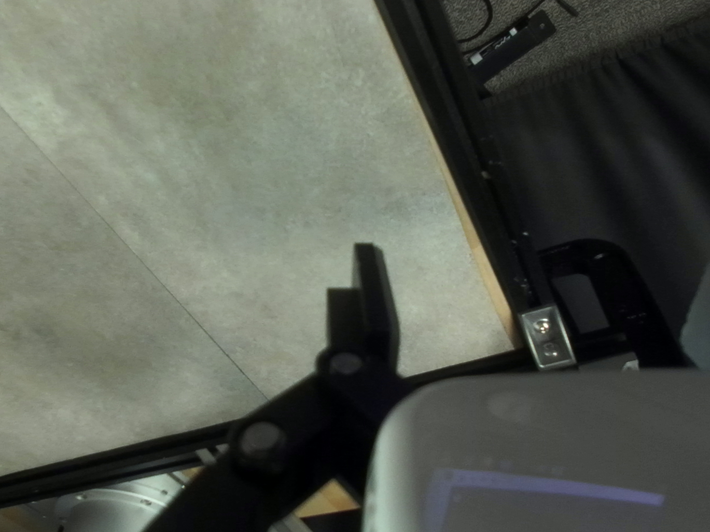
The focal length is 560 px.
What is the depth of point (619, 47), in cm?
94.7
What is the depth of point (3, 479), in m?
0.47
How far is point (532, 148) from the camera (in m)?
0.89
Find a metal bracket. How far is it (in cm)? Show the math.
Position in the image: (546, 334)
Opposite edges: (528, 345), (566, 332)
Span in pixels = sqrt((566 - 528)**2 + (345 - 332)**2) = 40 px
True span ~ 2.0 cm
Depth = focal length * true span / span in pixels = 560 * 2.0 / 40 = 28.0 cm
